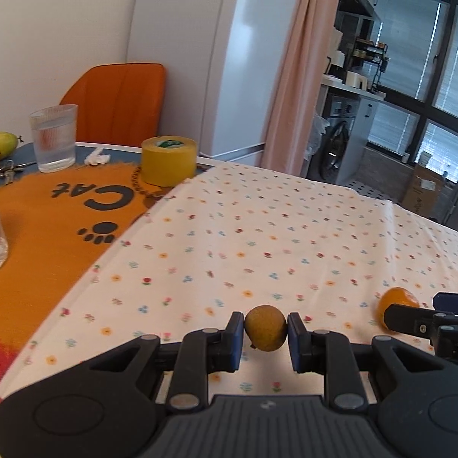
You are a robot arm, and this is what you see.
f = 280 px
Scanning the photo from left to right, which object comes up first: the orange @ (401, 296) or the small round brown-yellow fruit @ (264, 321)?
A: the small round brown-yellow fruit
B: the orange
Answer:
A
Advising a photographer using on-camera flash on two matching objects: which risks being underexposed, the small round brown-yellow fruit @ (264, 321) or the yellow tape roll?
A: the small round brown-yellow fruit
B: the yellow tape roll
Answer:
B
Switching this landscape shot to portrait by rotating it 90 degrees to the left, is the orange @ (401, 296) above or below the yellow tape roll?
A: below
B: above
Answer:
B
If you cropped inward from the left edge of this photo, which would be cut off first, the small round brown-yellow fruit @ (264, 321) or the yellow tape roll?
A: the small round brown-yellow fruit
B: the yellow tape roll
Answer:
B
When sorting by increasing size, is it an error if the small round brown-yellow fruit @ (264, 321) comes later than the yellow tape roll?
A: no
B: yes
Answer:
B
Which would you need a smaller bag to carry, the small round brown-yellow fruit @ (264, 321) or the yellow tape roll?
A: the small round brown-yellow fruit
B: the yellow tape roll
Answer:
A
